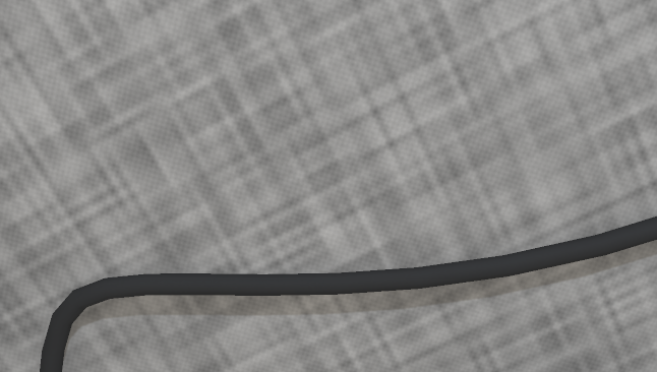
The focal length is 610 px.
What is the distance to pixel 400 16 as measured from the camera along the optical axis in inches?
5.67

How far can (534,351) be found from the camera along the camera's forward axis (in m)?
0.167

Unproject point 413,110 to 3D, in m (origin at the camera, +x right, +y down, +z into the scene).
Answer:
(0.021, -0.018, 0.150)

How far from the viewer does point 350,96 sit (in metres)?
0.148

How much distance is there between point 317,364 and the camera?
16.6 cm

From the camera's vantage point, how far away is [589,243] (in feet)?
0.507

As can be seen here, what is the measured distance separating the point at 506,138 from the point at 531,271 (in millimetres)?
37

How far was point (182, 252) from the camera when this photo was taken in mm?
156

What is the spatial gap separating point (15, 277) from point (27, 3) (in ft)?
0.228

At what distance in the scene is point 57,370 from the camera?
0.520 feet

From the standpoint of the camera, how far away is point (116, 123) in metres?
0.148

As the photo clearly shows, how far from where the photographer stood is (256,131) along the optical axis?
0.149 m

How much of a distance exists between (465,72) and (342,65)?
0.097 ft

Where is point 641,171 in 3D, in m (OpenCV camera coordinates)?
(0.079, -0.004, 0.155)

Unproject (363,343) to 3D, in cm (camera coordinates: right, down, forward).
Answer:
(1.0, 4.3, 16.4)
